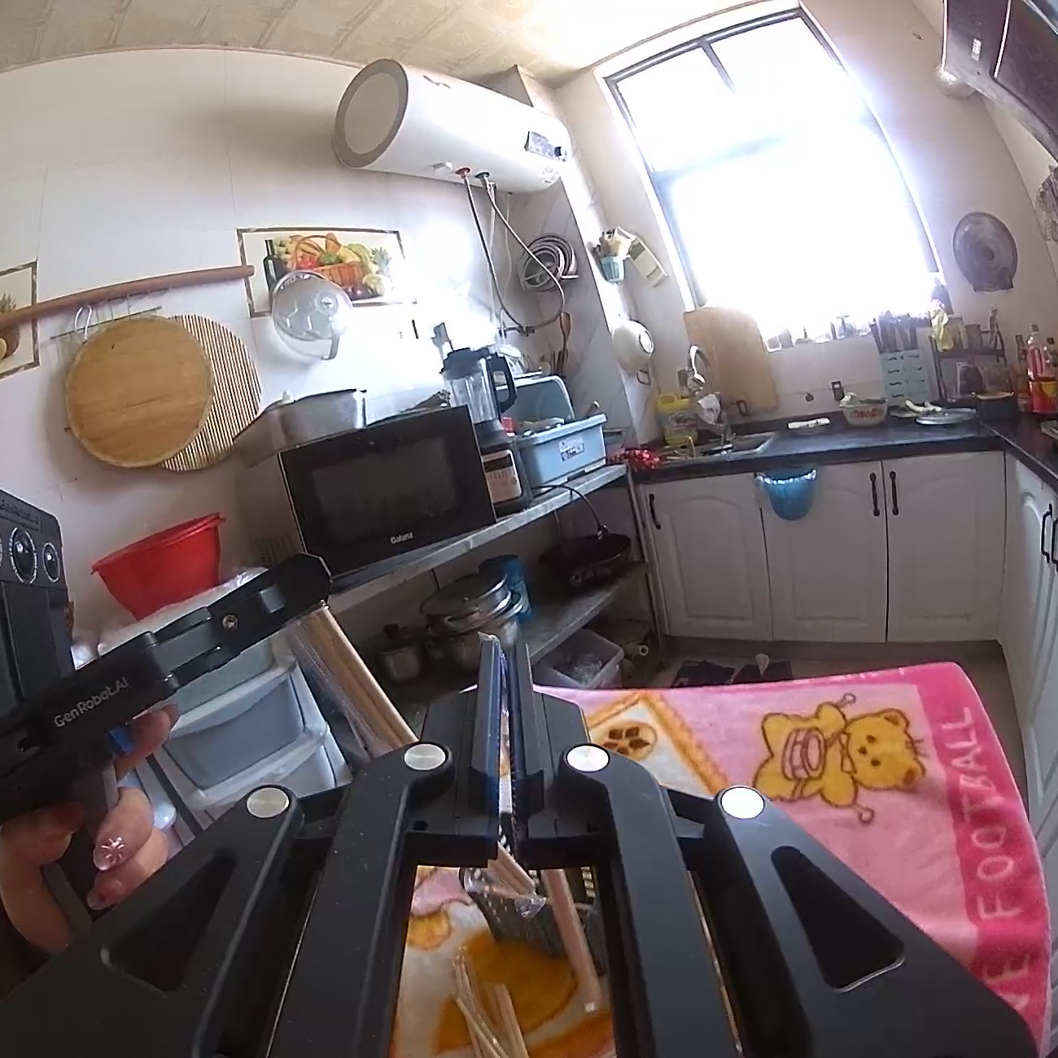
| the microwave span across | 0.255 m |
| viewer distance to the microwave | 0.942 m |
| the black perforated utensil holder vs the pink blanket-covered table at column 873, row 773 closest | the black perforated utensil holder |
